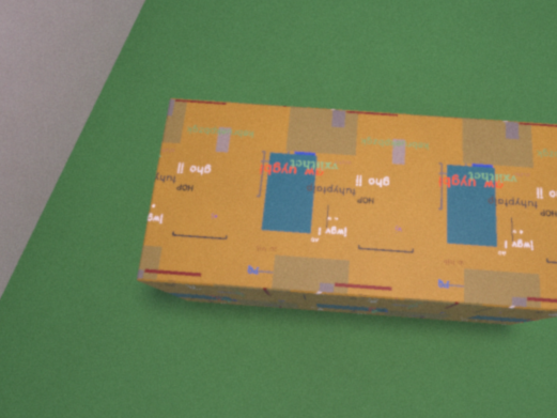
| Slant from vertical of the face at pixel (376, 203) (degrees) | 90 |
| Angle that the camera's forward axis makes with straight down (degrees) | 16 |
